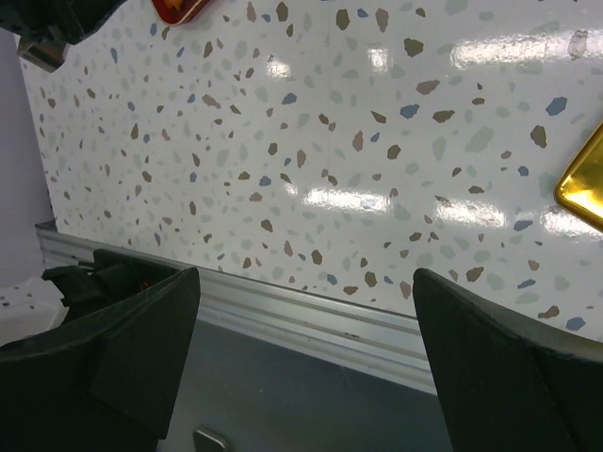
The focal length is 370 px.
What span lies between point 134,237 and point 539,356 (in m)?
0.64

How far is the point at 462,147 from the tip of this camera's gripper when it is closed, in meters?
0.26

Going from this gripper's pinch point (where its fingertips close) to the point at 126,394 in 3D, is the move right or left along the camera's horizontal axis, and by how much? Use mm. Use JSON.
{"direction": "left", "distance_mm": 43}

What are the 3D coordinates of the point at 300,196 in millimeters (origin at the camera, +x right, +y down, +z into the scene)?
(-11, -42, 441)

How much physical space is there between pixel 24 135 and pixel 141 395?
823mm

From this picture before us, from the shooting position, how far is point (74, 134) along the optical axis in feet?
2.03

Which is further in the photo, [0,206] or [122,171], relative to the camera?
[0,206]

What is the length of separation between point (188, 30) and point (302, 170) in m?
0.23

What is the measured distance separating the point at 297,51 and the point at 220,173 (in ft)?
0.60

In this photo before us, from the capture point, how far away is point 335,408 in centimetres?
49.7

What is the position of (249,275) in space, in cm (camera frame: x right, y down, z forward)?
(-8.3, 6.1, 51.5)

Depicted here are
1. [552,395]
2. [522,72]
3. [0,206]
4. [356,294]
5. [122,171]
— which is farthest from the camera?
[0,206]

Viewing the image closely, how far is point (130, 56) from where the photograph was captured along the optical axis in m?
0.51

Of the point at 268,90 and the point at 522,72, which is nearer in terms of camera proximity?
the point at 522,72

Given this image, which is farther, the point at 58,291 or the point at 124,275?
the point at 124,275

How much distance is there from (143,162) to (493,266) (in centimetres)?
49.0

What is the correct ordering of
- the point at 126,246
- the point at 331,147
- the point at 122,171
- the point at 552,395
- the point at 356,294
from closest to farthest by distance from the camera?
the point at 552,395, the point at 331,147, the point at 356,294, the point at 122,171, the point at 126,246

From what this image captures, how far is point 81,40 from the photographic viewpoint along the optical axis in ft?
0.85

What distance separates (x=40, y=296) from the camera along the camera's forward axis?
1.547 feet

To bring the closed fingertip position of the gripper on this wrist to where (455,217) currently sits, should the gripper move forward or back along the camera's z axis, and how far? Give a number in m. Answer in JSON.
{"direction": "forward", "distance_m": 0.214}

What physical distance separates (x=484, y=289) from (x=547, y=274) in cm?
5.7

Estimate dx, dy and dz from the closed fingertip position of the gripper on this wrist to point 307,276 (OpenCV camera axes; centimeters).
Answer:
(0.0, 3.8, 31.8)

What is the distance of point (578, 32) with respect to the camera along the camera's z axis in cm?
28.3

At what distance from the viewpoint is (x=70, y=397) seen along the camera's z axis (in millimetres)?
69

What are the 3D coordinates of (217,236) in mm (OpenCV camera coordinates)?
(-130, 7, 524)

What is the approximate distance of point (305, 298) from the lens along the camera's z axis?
47.6 centimetres

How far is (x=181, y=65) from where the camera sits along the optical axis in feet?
1.55
